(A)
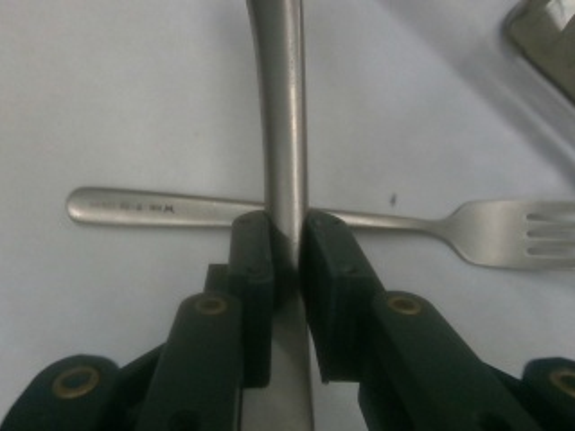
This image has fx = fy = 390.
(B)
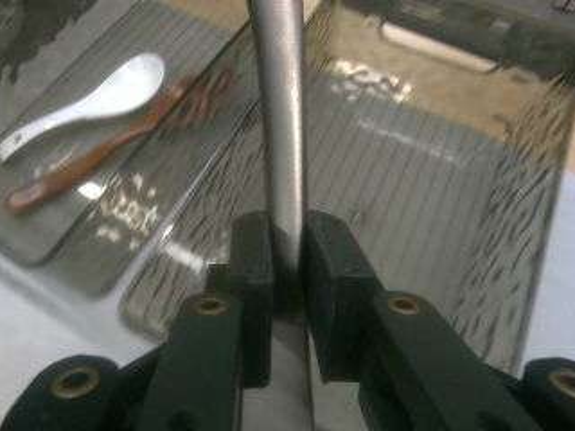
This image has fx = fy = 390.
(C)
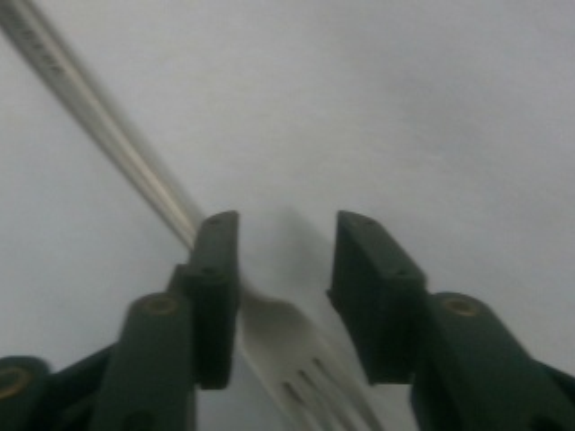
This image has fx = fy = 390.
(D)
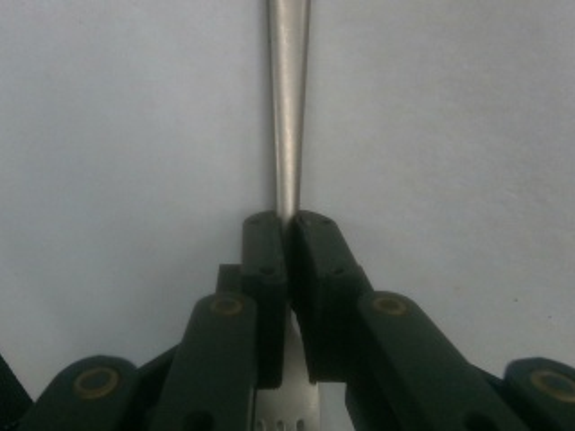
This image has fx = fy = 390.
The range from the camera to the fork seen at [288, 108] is 10.1 centimetres.
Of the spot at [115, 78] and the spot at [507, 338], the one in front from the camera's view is the spot at [115, 78].
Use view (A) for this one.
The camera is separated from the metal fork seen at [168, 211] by 13.0 centimetres.
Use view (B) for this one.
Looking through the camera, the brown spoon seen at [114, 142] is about 26.6 centimetres away.
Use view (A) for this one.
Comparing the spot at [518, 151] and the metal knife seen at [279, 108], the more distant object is the spot at [518, 151].
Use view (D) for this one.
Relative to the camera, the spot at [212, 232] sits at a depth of 10.8 centimetres.
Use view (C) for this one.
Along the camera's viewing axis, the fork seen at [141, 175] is 12.4 centimetres out.
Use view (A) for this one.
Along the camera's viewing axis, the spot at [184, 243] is 13.3 centimetres out.
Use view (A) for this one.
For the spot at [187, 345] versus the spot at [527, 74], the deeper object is the spot at [527, 74].
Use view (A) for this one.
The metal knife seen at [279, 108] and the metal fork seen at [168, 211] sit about 6.2 centimetres from each other.
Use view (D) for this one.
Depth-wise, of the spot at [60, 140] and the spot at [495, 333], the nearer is the spot at [60, 140].
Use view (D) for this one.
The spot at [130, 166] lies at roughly 10.3 centimetres from the camera.
